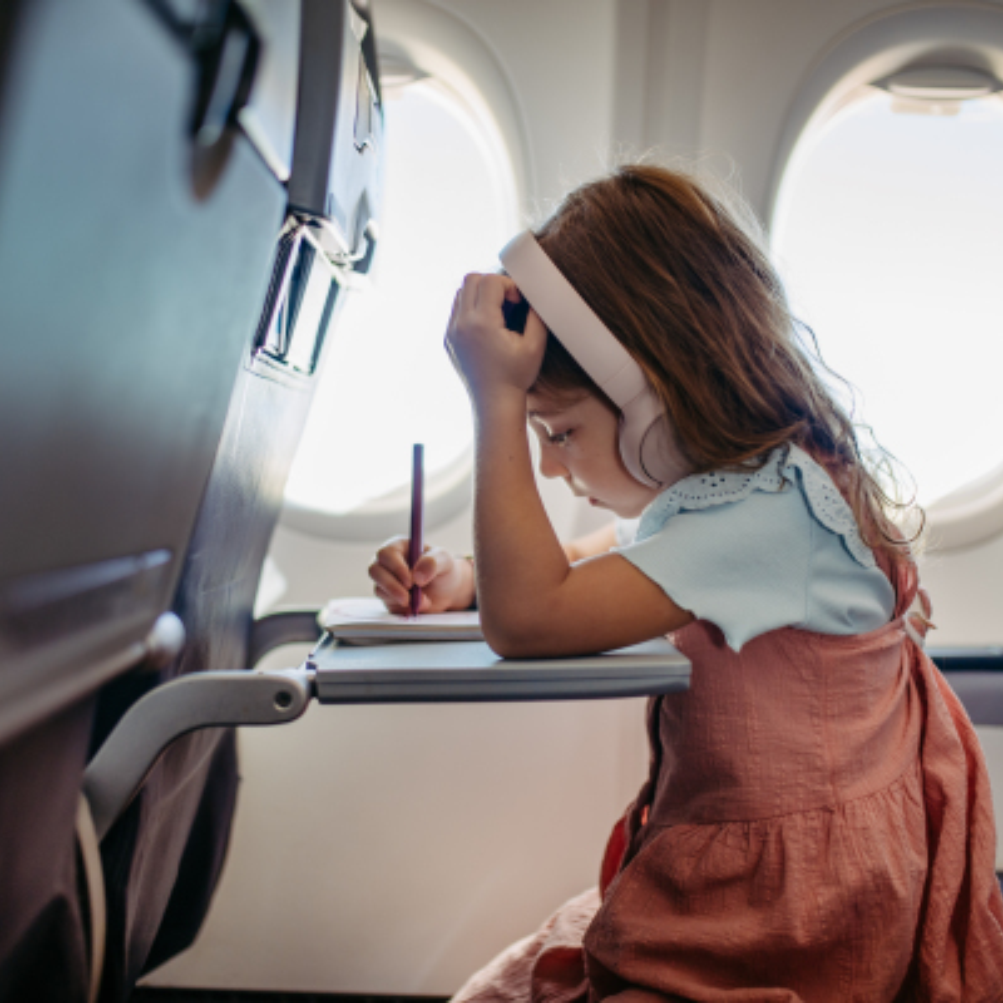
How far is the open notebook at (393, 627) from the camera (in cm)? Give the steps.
Edge pixels: (318, 620), (479, 620)
Physical size ≈ 14.1 cm
Size in pixels = 479 − 318 = 161 px
Focal length ≈ 930 px
Depth = focal length × physical size ÷ size in pixels = 930 × 14.1 ÷ 161 = 81.4 cm
